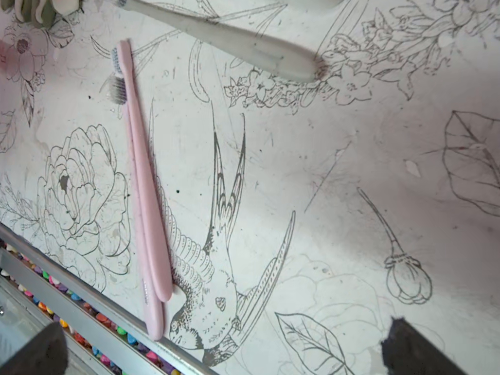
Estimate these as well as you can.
- Need to know: does aligning with the pink toothbrush located at (156, 244) require a leftward move of the jaws? (Y/N)
= Y.
- fingertips—the brush located at (270, 54) distance in centimetres? A rough figure will do.
= 14
- If the gripper moves 20 centimeters in the direction it points, is it still short of the pink toothbrush located at (156, 244), or not? (Y/N)
= N.
